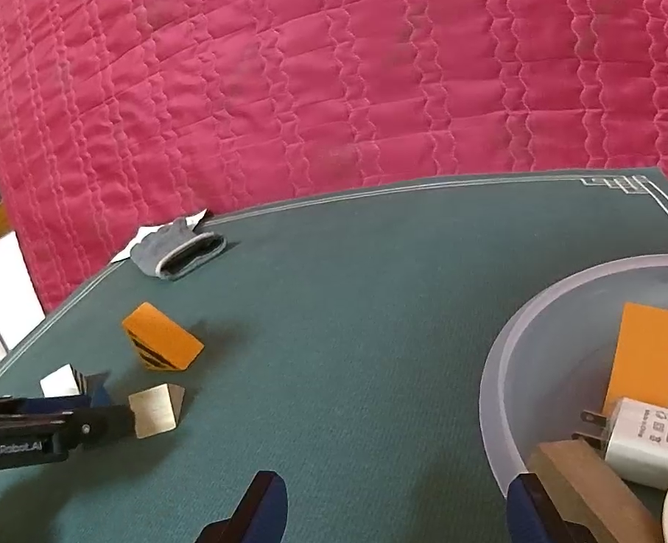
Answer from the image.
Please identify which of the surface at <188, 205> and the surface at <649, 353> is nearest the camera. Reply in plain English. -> Looking at the surface at <188, 205> and the surface at <649, 353>, the camera sits closer to the surface at <649, 353>.
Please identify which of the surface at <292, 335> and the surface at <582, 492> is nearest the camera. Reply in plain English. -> Looking at the surface at <292, 335> and the surface at <582, 492>, the camera sits closer to the surface at <582, 492>.
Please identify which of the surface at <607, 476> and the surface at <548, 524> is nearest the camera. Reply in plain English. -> Looking at the surface at <607, 476> and the surface at <548, 524>, the camera sits closer to the surface at <548, 524>.
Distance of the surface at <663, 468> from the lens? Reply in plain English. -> The camera depth at the surface at <663, 468> is 11.7 cm.
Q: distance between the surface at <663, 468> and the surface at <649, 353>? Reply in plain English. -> The real-world distance between the surface at <663, 468> and the surface at <649, 353> is approximately 5.6 cm.
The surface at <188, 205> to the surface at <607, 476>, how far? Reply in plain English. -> The 3D distance between the surface at <188, 205> and the surface at <607, 476> comes to 69.0 cm.
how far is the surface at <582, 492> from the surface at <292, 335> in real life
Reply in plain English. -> The estimated distance from the surface at <582, 492> to the surface at <292, 335> is 21.9 cm.
